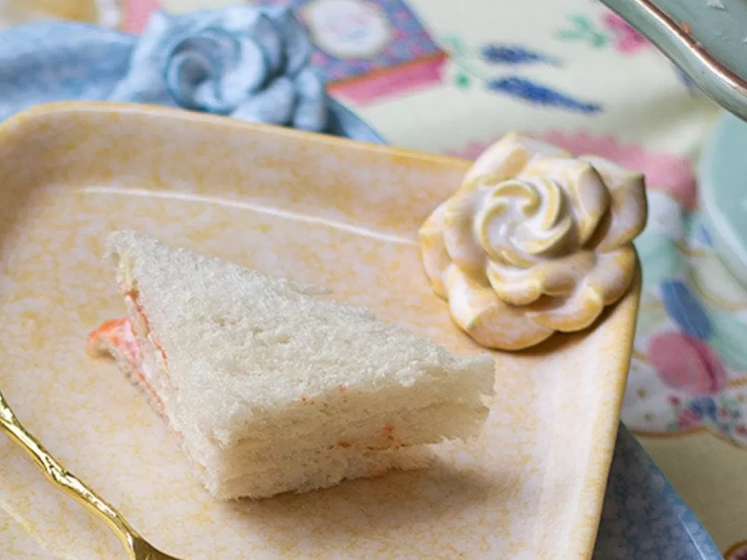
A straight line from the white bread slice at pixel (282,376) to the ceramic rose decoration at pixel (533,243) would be 7.3 centimetres long.
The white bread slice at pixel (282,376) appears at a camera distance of 48.9 centimetres.
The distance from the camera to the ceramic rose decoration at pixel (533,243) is 51.5 centimetres.
